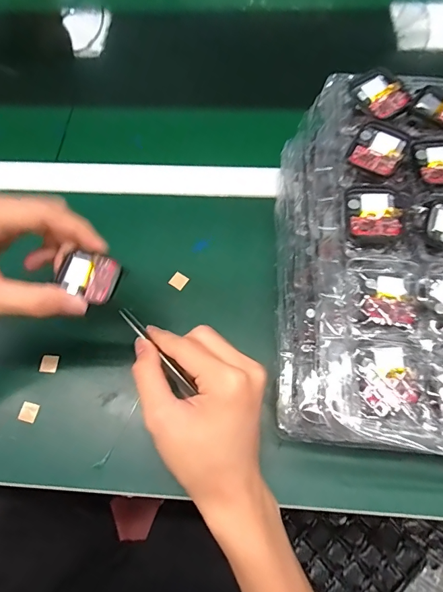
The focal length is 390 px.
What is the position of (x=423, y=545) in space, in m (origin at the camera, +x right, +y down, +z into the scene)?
(0.446, 0.550, 0.854)

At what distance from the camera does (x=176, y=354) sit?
0.920 feet

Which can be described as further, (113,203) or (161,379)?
(113,203)

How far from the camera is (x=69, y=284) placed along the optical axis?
27.5cm

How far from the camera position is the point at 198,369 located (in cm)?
26.5

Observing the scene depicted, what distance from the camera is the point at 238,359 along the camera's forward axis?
0.28 meters

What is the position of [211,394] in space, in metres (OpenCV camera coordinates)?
(-0.007, 0.065, 0.256)

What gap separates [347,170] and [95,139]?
34.1 cm

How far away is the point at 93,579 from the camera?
45.2cm

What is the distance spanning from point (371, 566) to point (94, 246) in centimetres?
92.0

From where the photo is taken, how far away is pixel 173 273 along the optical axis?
0.39 metres

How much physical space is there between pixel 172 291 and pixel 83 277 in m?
0.12

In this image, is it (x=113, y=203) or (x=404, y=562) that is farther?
(x=404, y=562)

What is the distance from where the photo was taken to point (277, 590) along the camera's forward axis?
0.865 ft

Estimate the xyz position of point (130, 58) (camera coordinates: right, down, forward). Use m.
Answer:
(-0.320, -0.831, 1.360)

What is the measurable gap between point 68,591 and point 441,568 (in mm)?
807

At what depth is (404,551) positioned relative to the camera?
838 mm

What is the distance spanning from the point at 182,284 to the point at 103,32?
4.070ft

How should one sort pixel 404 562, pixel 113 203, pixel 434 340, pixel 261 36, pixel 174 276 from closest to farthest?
pixel 434 340
pixel 174 276
pixel 113 203
pixel 261 36
pixel 404 562

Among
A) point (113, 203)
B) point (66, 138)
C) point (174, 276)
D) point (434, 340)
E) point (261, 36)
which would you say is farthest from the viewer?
point (261, 36)

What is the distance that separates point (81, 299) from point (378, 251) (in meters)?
0.21

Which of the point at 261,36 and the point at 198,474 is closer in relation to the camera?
the point at 198,474

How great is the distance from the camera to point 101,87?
4.559 ft
